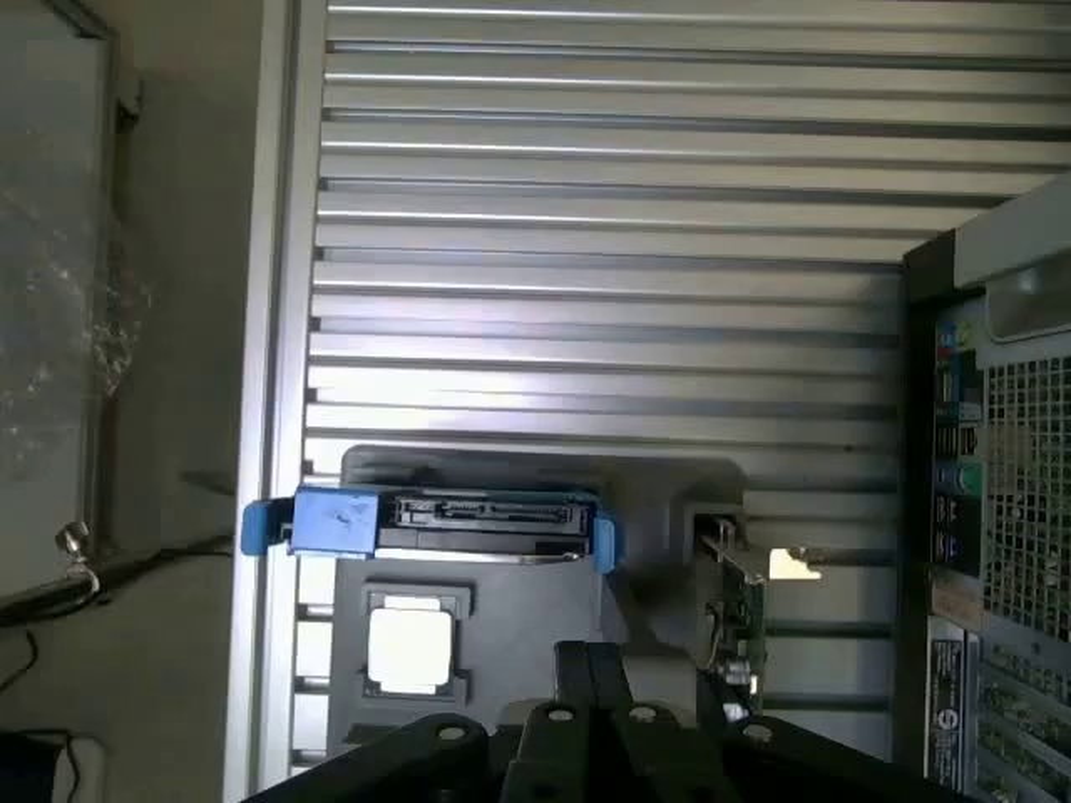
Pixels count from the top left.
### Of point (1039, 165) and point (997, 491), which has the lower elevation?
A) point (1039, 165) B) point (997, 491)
A

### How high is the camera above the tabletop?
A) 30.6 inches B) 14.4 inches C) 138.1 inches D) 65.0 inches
B

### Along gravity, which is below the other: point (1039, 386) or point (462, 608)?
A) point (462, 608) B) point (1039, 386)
A

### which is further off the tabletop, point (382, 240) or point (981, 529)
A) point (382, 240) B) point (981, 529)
B

